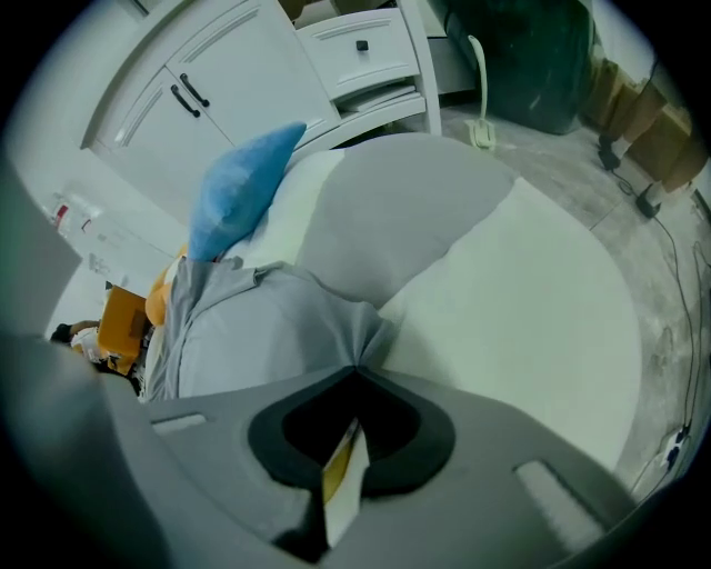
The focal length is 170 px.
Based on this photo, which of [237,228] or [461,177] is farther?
[237,228]

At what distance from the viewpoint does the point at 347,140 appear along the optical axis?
16.21 inches

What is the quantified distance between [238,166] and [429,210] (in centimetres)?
30.3

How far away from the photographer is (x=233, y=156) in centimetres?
20.4

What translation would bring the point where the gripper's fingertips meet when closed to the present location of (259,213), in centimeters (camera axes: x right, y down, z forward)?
(-16.9, -18.4, 16.0)

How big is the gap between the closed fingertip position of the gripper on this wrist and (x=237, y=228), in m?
0.30

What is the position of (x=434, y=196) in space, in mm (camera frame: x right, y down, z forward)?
(74, -85, 139)

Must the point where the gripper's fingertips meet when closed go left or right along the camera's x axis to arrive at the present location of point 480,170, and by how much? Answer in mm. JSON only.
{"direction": "right", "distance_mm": 135}

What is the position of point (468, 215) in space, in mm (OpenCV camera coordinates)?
(93, -60, 119)

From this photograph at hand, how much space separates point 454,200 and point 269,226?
264mm

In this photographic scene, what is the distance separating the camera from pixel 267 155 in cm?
22.8

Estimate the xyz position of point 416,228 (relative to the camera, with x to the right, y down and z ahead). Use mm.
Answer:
(55, -53, 145)

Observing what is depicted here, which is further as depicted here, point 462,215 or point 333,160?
point 333,160

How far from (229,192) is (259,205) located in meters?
0.06

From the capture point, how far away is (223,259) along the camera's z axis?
0.907ft

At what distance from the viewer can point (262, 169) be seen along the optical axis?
0.769ft

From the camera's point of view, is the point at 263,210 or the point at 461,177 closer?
the point at 461,177

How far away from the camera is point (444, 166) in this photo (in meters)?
0.14

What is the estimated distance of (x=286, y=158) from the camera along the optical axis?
0.25 metres

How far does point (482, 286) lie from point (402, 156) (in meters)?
0.17

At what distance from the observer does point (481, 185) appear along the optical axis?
12.6 centimetres

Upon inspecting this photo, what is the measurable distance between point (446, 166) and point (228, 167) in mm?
322

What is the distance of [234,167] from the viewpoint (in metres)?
0.21

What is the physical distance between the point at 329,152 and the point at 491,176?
281mm
